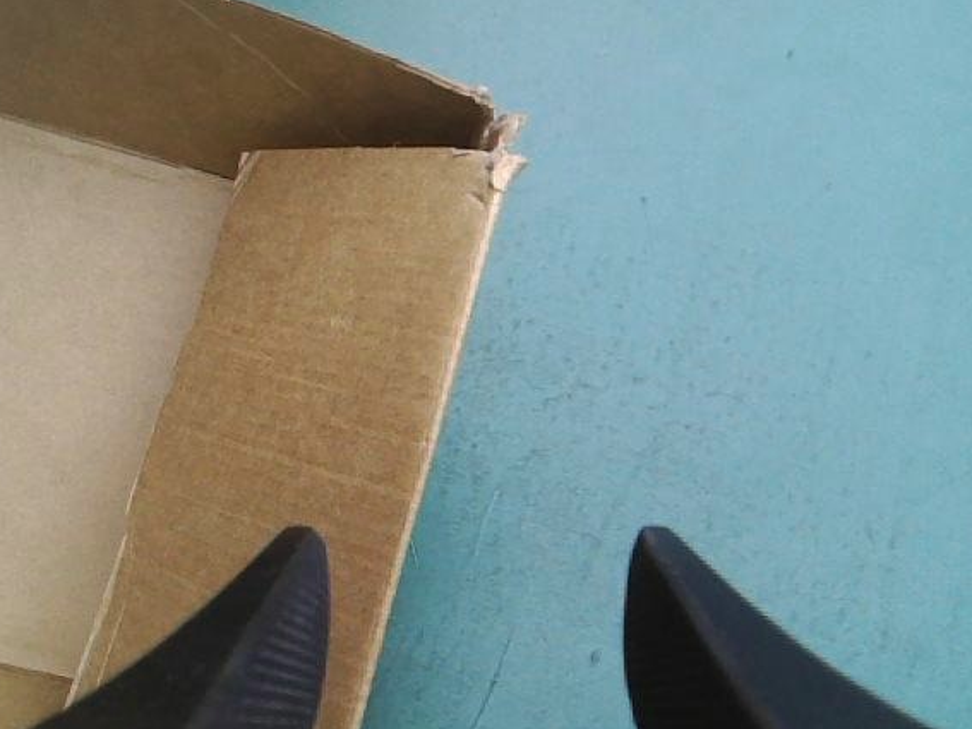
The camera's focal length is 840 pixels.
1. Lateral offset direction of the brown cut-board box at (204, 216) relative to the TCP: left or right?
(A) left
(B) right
A
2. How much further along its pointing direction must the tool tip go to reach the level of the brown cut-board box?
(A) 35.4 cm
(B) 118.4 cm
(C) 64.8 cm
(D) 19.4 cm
D
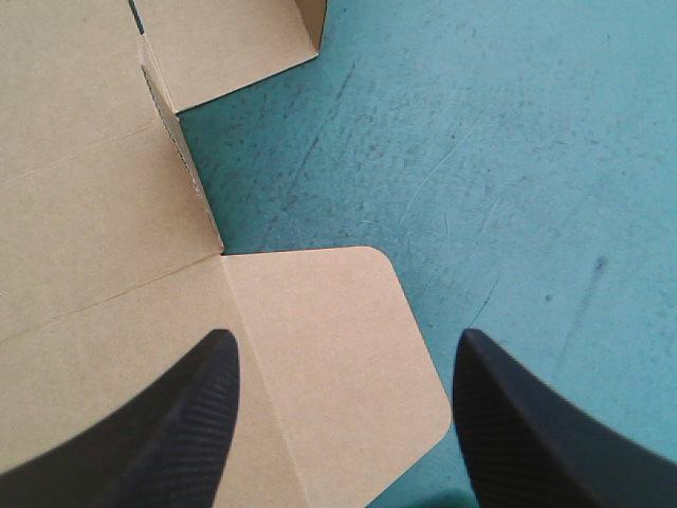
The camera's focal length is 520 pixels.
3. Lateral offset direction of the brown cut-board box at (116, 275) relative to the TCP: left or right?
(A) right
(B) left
B
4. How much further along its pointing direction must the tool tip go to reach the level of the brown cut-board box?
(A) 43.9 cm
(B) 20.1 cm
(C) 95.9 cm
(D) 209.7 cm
B
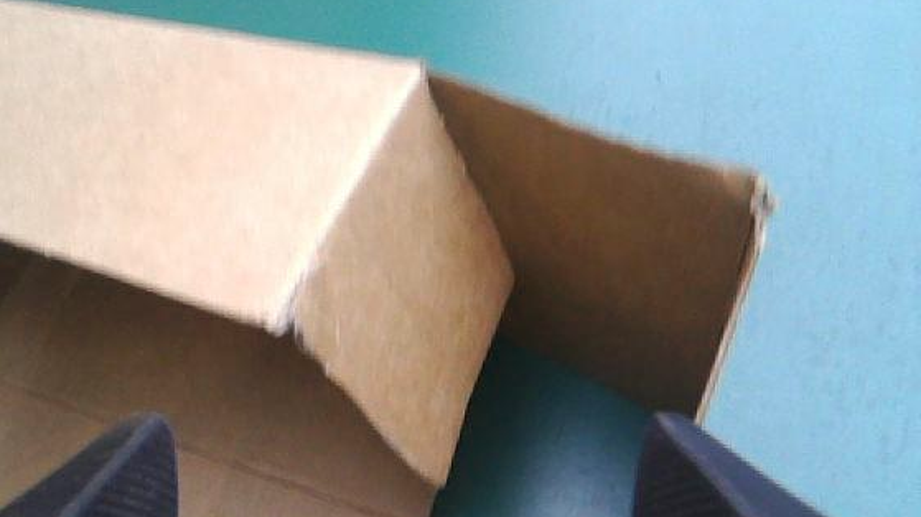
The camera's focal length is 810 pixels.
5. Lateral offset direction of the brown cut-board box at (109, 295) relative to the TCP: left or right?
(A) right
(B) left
B
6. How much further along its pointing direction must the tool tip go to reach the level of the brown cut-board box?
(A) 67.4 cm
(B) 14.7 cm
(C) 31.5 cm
C
